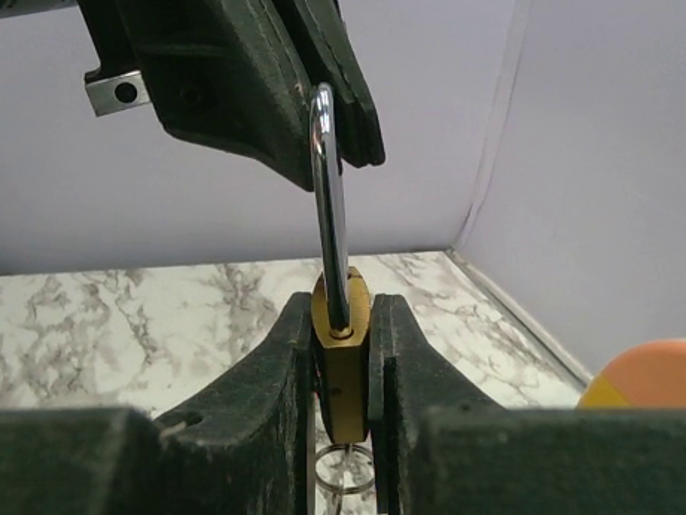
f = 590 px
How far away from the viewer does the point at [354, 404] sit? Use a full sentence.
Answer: The depth of the point at [354, 404] is 12.9 centimetres.
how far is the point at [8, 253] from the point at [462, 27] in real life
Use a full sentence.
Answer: The straight-line distance between the point at [462, 27] and the point at [8, 253] is 65.9 centimetres.
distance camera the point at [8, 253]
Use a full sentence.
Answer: Relative to the camera, the point at [8, 253] sits at a depth of 73.6 centimetres.
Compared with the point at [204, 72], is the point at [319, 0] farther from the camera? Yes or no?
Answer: no
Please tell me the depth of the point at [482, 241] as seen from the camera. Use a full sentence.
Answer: The range from the camera to the point at [482, 241] is 94.2 centimetres.
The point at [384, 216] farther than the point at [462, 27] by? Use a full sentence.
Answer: How much farther the point at [384, 216] is than the point at [462, 27] from the camera: 12.6 centimetres.
